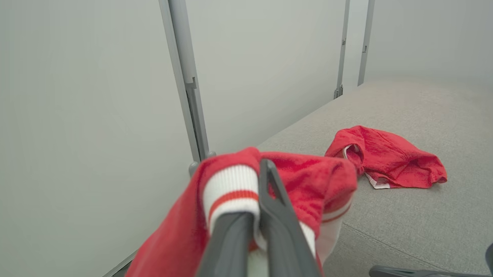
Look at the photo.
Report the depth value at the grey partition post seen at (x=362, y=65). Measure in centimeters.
The grey partition post seen at (x=362, y=65) lies at roughly 136 centimeters from the camera.
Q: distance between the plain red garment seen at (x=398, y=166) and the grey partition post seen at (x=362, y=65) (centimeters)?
Straight-line distance, the plain red garment seen at (x=398, y=166) to the grey partition post seen at (x=362, y=65): 107 centimeters.
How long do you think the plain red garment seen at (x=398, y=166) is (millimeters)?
The estimate for the length of the plain red garment seen at (x=398, y=166) is 196 millimeters.
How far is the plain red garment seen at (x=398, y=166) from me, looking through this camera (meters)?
From where the picture was taken, the plain red garment seen at (x=398, y=166) is about 0.46 meters away.
